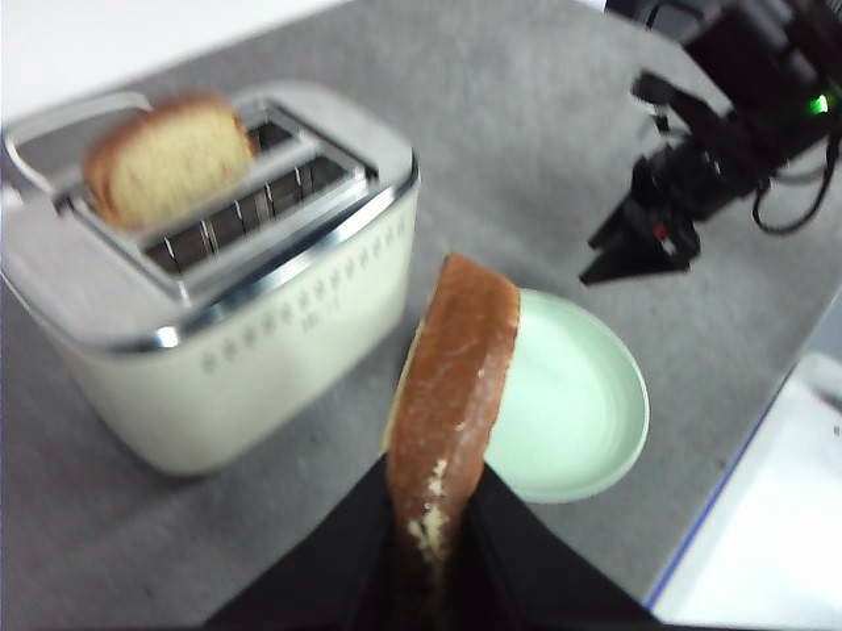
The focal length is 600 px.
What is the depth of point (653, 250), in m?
0.492
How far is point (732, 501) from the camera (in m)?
0.478
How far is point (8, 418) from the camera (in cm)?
46.0
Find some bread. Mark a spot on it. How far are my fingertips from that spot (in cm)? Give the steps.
Where the fingertips would meet: pixel (435, 459), depth ~ 12.3 cm
Bread: pixel (450, 381), depth ~ 9.1 cm
Ahead = object depth - fingertip depth = 9.1 - 12.3 = -3.2 cm
Right of the fingertips ~ 0.2 cm
Down from the fingertips ~ -2.0 cm
Total distance = sqrt(ahead**2 + right**2 + down**2) = sqrt((-3.2)**2 + 0.2**2 + (-2.0)**2) = 3.8 cm
